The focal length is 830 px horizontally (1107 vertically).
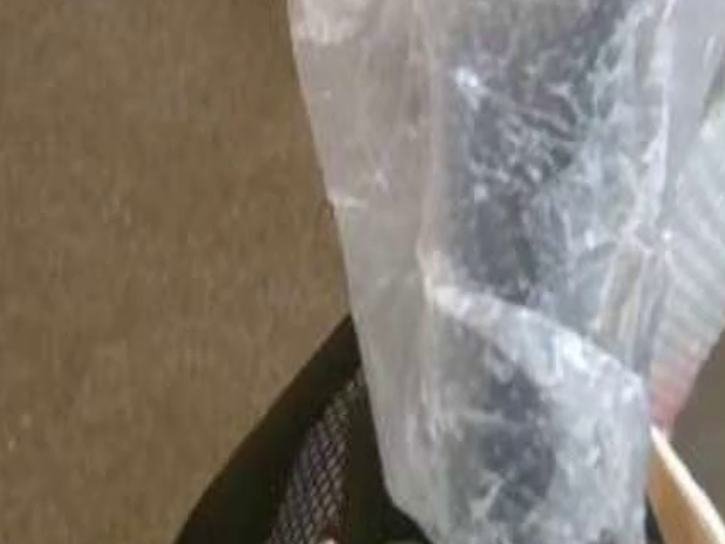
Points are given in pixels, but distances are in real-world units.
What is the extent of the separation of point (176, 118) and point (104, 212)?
0.083 m

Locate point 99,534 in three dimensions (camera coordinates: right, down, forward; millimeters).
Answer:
(-136, 103, 430)

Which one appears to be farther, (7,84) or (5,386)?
(7,84)

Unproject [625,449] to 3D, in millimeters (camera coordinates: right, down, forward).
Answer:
(30, 15, 92)

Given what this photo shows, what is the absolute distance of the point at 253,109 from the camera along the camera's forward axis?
2.029 ft

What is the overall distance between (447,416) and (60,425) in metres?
0.406

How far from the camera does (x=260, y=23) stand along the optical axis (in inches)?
26.33

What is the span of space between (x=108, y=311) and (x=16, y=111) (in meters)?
0.139

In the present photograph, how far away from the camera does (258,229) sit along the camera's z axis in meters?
0.562

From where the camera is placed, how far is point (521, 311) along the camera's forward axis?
9.4 cm

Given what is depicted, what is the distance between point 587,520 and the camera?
0.090 m

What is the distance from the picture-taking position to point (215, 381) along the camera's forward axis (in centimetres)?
49.4

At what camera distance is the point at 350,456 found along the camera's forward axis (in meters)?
0.123

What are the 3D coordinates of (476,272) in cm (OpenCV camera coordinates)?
(1.3, 0.0, 9.7)

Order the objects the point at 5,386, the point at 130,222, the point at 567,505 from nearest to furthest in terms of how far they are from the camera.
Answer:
the point at 567,505
the point at 5,386
the point at 130,222

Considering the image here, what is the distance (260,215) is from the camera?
1.866 ft

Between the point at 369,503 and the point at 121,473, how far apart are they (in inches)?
14.39

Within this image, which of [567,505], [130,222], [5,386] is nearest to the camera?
[567,505]

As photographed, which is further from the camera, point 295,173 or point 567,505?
point 295,173

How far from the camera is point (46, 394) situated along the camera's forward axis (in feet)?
1.525

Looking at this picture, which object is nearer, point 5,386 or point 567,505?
point 567,505

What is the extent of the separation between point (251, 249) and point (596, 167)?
1.530ft
